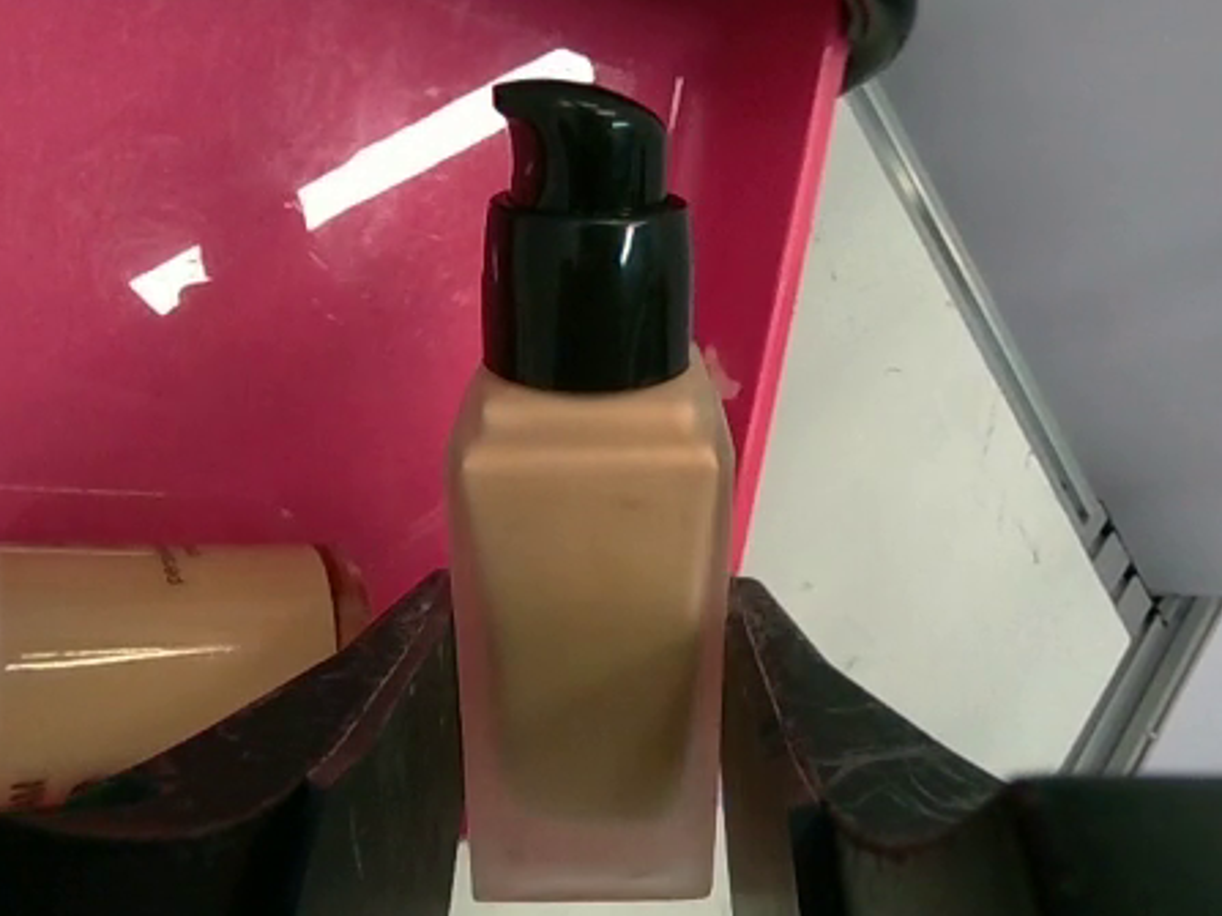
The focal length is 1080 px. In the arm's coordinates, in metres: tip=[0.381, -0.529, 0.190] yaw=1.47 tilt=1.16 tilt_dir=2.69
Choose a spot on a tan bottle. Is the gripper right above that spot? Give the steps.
Tan bottle: pixel (597, 578)
Where the gripper would land: (236, 617)
Error right in the image: about -0.016 m, ignoring height (the point only appears right of the landing spot because of the viewpoint)
Error up in the image: about 0.001 m
Image right, in the arm's axes = (cos(yaw), sin(yaw)) = (cos(1.47), sin(1.47)) = (0.101, 0.995)
Image up, in the arm's axes = (-sin(yaw), cos(yaw)) = (-0.995, 0.101)
Move = error right * image right + error up * image up = -0.016 * (0.101, 0.995) + 0.001 * (-0.995, 0.101) = (-0.003, -0.016) m
Goal = tip + move = (0.381, -0.529) + (-0.003, -0.016) = (0.378, -0.545) m
Length of the move = sqrt((-0.003)^2 + (-0.016)^2) = 0.016 m
Lined up (within 0.02 m)? 0.016 < 0.02, so yes
